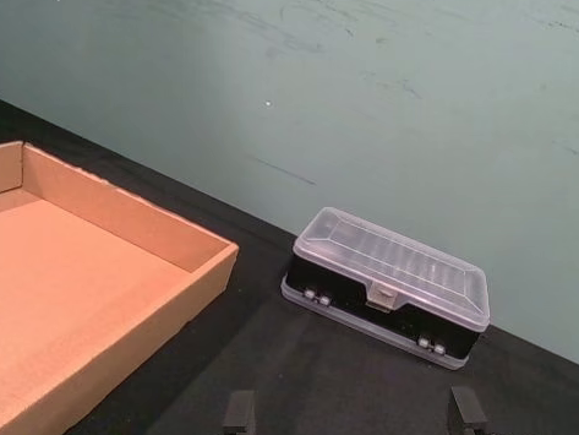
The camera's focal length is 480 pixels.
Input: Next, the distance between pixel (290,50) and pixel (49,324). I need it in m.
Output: around 0.525 m
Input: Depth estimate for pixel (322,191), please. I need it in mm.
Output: around 745 mm
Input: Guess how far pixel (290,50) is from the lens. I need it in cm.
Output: around 69.4 cm
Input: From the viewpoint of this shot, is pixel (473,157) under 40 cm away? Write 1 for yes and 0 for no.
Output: 0
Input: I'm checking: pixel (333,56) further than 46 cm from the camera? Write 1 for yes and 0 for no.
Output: 1
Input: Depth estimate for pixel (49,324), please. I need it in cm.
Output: around 28.6 cm
